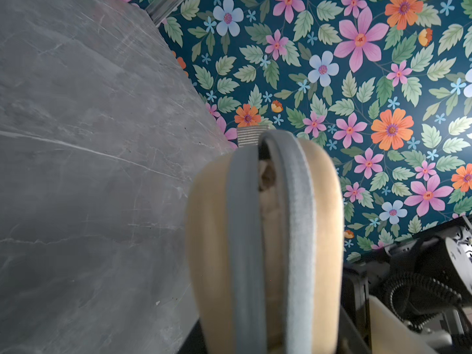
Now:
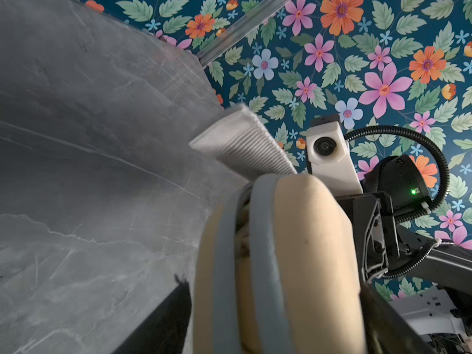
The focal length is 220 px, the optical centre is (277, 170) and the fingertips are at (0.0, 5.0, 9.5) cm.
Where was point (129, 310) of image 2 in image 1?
[99, 308]
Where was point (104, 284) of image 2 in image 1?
[63, 287]
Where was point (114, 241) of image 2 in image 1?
[66, 238]
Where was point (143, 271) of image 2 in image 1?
[110, 265]
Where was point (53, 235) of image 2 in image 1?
out of view
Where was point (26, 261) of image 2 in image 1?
out of view
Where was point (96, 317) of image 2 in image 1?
[58, 323]
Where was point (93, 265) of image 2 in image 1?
[43, 269]
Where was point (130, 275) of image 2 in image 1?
[94, 271]
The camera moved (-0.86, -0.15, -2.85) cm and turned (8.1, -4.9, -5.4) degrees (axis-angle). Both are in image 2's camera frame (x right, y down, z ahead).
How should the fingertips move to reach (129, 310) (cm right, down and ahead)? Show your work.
Match in image 1: (99, 308)
Lens distortion: small, but non-square pixels can throw off triangulation
Estimated depth ≈ 25.4 cm
Right of the camera ≈ -17.1 cm
Down from the camera ≈ 15.1 cm
Offset = (right, down, depth) - fingertips = (-17.1, 15.1, 25.4) - (0.0, 5.0, 9.5) = (-17.1, 10.1, 15.9) cm
Between the fingers? no
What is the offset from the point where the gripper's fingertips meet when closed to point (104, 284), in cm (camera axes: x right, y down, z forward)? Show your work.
Match in image 1: (63, 287)
Lens distortion: small
With the camera's turn undone = (63, 287) rotated by (-8.1, 4.9, 5.4) degrees = (71, 298)
Shift in x = 71 - 104 = -33 px
Pixels from centre = 71 - 277 = -206 px
Depth = (focal length · move right - pixels from centre · move ahead) / shift = (220 · (-0.86) - (-206) · (-2.85)) / (-33) = (-189.2 - 587.1) / (-33) = -776.3 / (-33) = 23.5 cm
Right of the camera ≈ -18.4 cm
Down from the camera ≈ 11.4 cm
Offset = (right, down, depth) - fingertips = (-18.4, 11.4, 23.5) - (0.0, 5.0, 9.5) = (-18.4, 6.4, 14.0) cm
Between the fingers? no
